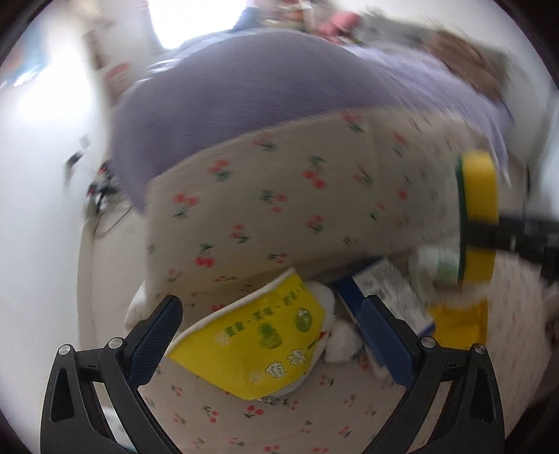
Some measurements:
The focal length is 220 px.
Tell me how far into the scene the cherry-print cloth seen at 279,196 sits, measured from the camera. Measure in cm. Roughly is fine. Leave out the unit. Answer 'null' if you can't see it.
12
At what distance from the camera does the spot at pixel 223,327 appear? Measure in cm. Roughly is fine. Leave out the unit.
12
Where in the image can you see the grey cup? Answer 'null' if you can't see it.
null
